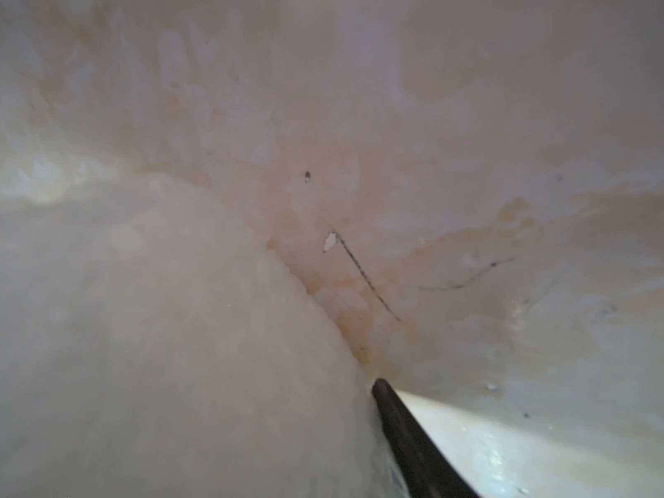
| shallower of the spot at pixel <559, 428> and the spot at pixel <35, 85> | spot at pixel <559, 428> |
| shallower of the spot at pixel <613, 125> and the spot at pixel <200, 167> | spot at pixel <613, 125> |
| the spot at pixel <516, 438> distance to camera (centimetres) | 9 |
